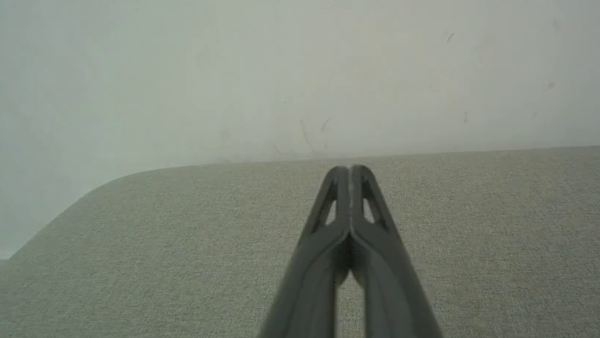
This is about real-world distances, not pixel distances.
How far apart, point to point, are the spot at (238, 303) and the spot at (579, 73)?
approx 544 mm
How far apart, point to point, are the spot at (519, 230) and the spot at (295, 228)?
approx 198 mm
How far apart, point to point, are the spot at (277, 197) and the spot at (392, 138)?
approx 265 mm
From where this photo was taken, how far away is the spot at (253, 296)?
Looks like 295 mm.
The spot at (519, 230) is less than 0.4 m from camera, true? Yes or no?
Yes.
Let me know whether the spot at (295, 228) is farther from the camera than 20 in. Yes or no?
No.
